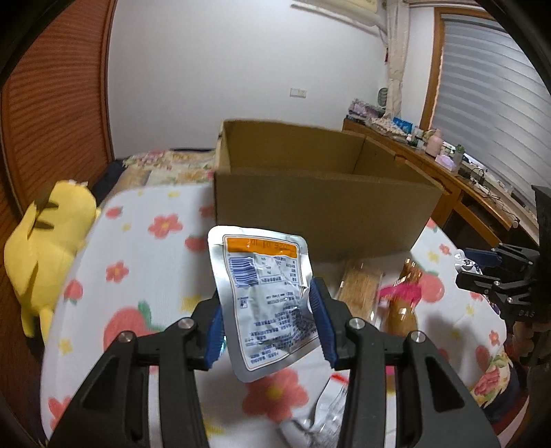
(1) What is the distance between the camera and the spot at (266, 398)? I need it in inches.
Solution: 5.2 inches
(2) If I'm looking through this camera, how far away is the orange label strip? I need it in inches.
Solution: 4.5 inches
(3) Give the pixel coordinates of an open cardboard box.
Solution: (310, 220)
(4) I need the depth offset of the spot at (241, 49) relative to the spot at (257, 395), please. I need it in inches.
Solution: 49.2 inches
